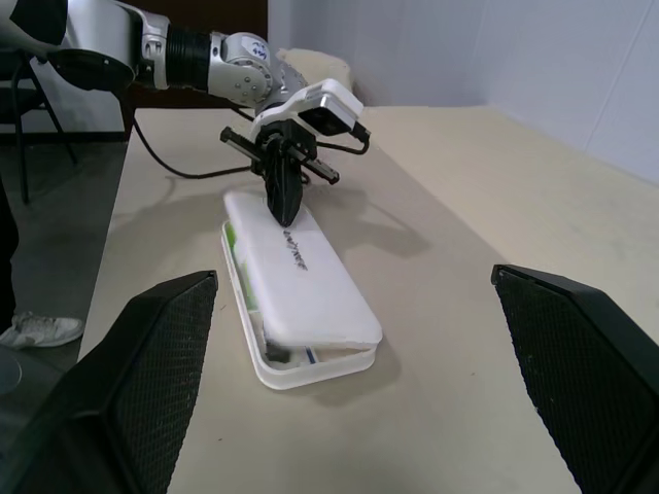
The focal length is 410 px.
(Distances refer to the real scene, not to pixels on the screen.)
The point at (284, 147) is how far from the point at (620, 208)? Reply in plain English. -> The point at (620, 208) and the point at (284, 147) sit about 481 millimetres from each other.
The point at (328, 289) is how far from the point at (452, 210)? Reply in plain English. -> The point at (452, 210) and the point at (328, 289) sit about 243 millimetres from each other.
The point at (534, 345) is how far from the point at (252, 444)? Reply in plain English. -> The point at (252, 444) and the point at (534, 345) sit about 175 millimetres from each other.
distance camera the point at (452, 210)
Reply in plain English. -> The point at (452, 210) appears at a camera distance of 481 millimetres.
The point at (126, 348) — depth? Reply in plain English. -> The point at (126, 348) is at a depth of 63 millimetres.
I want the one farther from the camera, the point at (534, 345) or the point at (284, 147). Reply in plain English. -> Comparing how far the point at (534, 345) and the point at (284, 147) are from the camera, the farther is the point at (284, 147).
